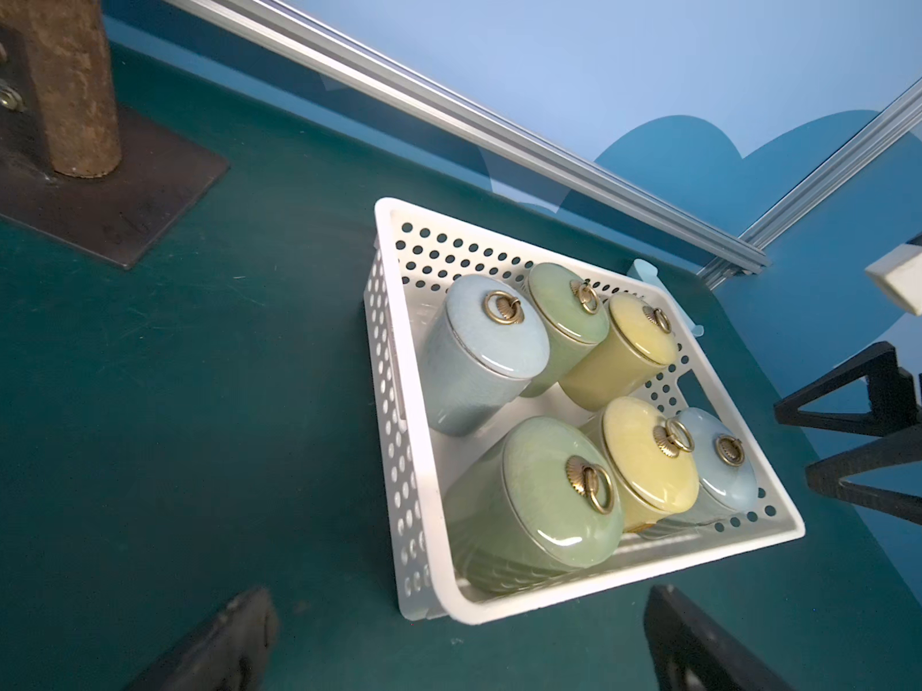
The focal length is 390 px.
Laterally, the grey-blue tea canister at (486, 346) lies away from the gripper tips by 1.4 centimeters to the right.
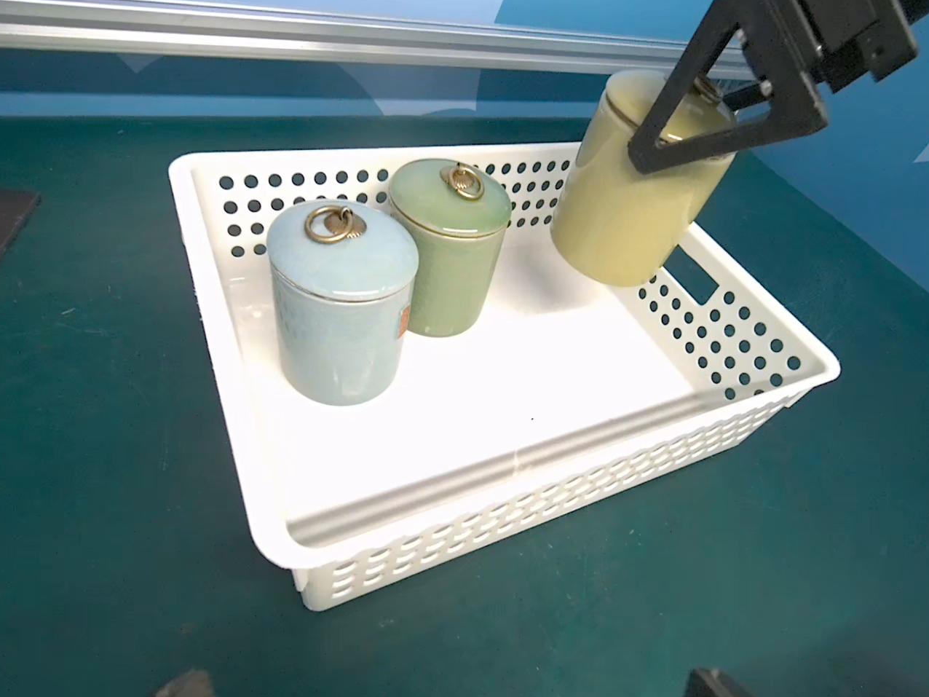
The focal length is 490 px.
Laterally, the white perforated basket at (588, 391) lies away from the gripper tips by 9.6 centimeters to the right.
